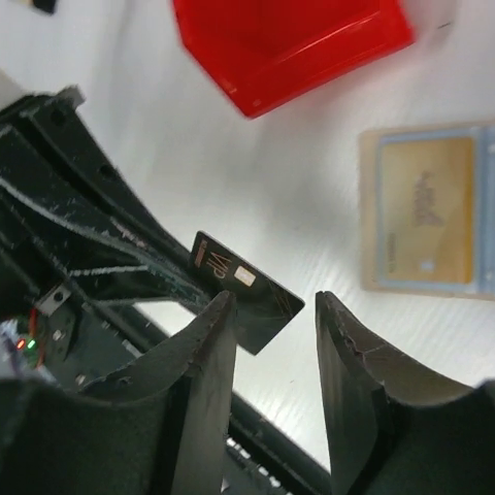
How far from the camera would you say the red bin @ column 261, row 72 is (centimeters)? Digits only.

28

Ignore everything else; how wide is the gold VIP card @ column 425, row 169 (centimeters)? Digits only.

6

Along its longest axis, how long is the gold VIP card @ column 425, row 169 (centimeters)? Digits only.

9

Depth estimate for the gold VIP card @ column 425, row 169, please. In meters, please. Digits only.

0.27

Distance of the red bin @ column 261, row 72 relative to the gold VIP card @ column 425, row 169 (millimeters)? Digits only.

118

